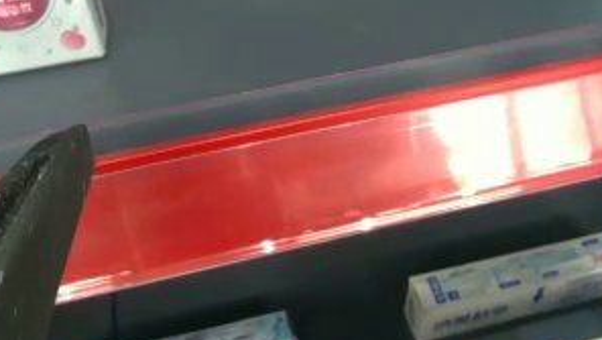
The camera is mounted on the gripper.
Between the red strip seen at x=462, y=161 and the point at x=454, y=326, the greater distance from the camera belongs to the point at x=454, y=326.
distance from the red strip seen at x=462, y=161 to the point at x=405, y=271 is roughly 46.2 cm
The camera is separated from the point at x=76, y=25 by 20.7 cm.
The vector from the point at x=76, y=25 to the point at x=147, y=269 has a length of 7.9 cm.
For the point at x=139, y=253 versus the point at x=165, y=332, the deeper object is the point at x=165, y=332.
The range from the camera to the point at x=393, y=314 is 63.2 cm.
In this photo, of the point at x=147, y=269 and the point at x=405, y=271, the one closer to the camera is the point at x=147, y=269.
